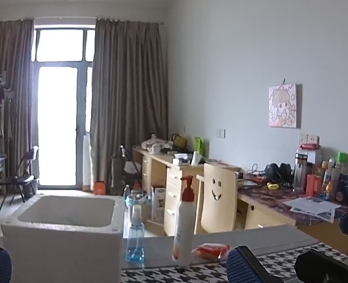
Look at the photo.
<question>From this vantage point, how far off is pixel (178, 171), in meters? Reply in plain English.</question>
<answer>Somewhere near 2.1 m.</answer>
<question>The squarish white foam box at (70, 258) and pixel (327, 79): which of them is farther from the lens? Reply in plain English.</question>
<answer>Pixel (327, 79) is deeper.</answer>
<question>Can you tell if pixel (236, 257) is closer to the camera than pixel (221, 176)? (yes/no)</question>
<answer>Yes</answer>
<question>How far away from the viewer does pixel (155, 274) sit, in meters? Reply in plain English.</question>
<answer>Somewhere near 0.5 m.</answer>
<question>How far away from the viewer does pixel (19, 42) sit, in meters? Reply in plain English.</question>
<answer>3.3 m or so.</answer>
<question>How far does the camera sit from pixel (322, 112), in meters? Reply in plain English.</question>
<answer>Looks like 1.4 m.</answer>
